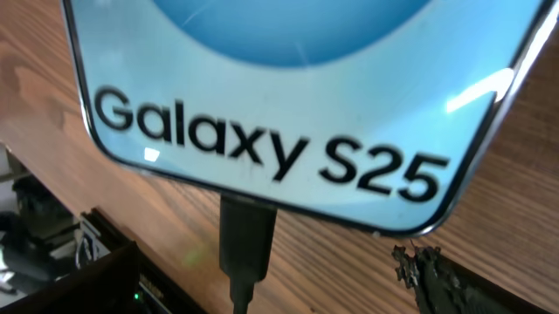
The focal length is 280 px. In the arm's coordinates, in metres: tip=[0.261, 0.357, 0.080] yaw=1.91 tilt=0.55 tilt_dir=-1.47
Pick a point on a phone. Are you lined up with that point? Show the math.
Phone: at (319, 107)
Going straight down, the gripper lands at: (276, 260)
Offset right in the picture ≈ 0.024 m
Offset up in the picture ≈ 0.056 m
Picture right, in the arm's axes = (cos(yaw), sin(yaw)) = (cos(1.91), sin(1.91)) = (-0.333, 0.943)
Picture up, in the arm's axes = (-sin(yaw), cos(yaw)) = (-0.943, -0.333)
Move = offset right × picture right + offset up × picture up = 0.024 × (-0.333, 0.943) + 0.056 × (-0.943, -0.333) = (-0.061, 0.004) m
New position = tip + move = (0.261, 0.357) + (-0.061, 0.004) = (0.200, 0.361) m
Length of the move = √((-0.061)² + 0.004²) = 0.061 m
Lined up (within 0.02 m)? 0.061 ≥ 0.02, so no
